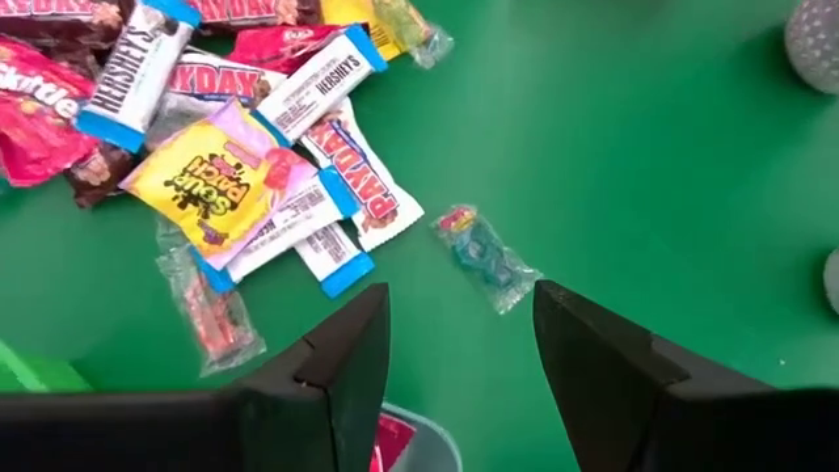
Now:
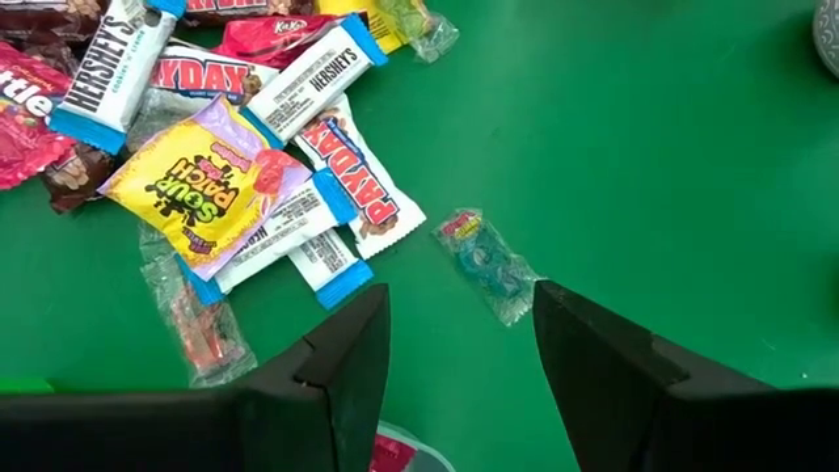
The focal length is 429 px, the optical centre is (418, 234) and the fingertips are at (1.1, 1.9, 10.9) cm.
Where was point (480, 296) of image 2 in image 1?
[475, 286]
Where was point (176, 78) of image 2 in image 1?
[192, 82]
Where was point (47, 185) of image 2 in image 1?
[71, 181]
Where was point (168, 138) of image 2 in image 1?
[185, 137]
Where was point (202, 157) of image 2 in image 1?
[216, 155]
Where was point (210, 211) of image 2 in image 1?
[223, 205]
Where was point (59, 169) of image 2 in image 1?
[83, 167]
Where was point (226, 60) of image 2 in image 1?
[238, 66]
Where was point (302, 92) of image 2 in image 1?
[308, 96]
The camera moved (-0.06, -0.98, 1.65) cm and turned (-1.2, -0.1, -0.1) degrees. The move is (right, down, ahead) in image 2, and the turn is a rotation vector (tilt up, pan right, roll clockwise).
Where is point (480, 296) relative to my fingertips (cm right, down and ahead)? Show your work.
In image 1: (475, 286)
Lens distortion: small
Corrected for the turn = (475, 286) rotated by (1.2, 0.1, 0.1) degrees = (476, 277)
Shift in y = 277 - 296 = -19 px
Pixels from centre = 277 - 234 = 43 px
Depth = (focal length * move down - pixels from centre * move ahead) / shift = (429 * (-0.98) - 43 * 1.65) / (-19) = (-420.42 - 70.95) / (-19) = -491.37 / (-19) = 25.9 cm
Right of the camera = (x - centre x) * depth / focal length = (480 - 418) * 25.9 / 429 = 3.7 cm
Down from the camera = (y - centre y) * depth / focal length = (296 - 234) * 25.9 / 429 = 3.7 cm
Offset = (right, down, depth) - fingertips = (3.7, 3.7, 25.9) - (1.1, 1.9, 10.9) = (2.6, 1.8, 15.0) cm
If I closed now, would that point be between the fingertips? no
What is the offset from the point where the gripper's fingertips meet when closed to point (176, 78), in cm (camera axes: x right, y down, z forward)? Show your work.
In image 1: (192, 82)
Lens distortion: small
Corrected for the turn = (192, 82) rotated by (1.2, 0.1, 0.1) degrees = (191, 72)
Shift in x = 191 - 176 = 15 px
Pixels from centre = 191 - 418 = -227 px
Depth = (focal length * move right - pixels from centre * move ahead) / shift = (429 * (-0.06) - (-227) * 1.65) / 15 = (-25.74 - (-374.55)) / 15 = 348.81 / 15 = 23.3 cm
Right of the camera ~ -13.3 cm
Down from the camera ~ -8.6 cm
Offset = (right, down, depth) - fingertips = (-13.3, -8.6, 23.3) - (1.1, 1.9, 10.9) = (-14.4, -10.5, 12.4) cm
If I closed now, would that point be between the fingertips? no
